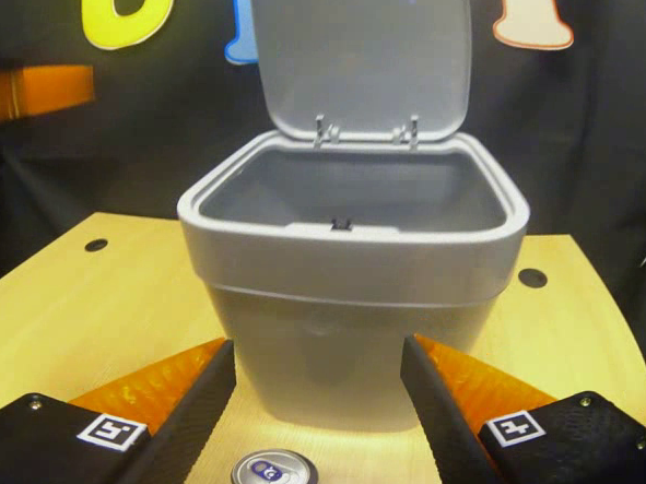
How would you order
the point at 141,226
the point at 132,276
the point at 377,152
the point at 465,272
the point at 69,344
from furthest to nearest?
the point at 141,226, the point at 132,276, the point at 69,344, the point at 377,152, the point at 465,272

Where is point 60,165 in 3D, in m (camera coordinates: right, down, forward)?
(-0.597, -0.172, 0.613)

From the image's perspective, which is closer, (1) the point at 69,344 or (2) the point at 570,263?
(1) the point at 69,344

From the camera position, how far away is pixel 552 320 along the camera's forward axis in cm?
42.3

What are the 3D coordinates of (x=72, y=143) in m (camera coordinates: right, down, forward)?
(-0.542, -0.218, 0.584)

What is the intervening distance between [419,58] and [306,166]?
14.9 cm

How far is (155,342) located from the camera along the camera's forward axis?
40.4 cm

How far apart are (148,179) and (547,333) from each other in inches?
29.61

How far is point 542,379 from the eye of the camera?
0.339 m

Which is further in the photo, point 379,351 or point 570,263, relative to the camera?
point 570,263

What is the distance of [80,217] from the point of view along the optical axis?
69.7 centimetres

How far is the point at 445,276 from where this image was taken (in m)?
0.159

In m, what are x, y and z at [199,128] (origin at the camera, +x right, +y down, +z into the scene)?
(-0.217, -0.220, 0.555)

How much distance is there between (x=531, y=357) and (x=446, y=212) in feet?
0.863

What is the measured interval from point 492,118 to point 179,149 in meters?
0.552

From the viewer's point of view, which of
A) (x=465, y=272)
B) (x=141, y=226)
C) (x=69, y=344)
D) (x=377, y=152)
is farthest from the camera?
(x=141, y=226)

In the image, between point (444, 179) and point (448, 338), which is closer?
point (448, 338)

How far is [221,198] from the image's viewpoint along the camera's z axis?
0.734 ft

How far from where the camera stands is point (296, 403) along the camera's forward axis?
279 millimetres

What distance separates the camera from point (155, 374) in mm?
110

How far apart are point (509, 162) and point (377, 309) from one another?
50.0 centimetres

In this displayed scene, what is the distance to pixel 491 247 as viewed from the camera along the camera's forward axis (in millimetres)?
148

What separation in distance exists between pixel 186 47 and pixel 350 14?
0.385 m
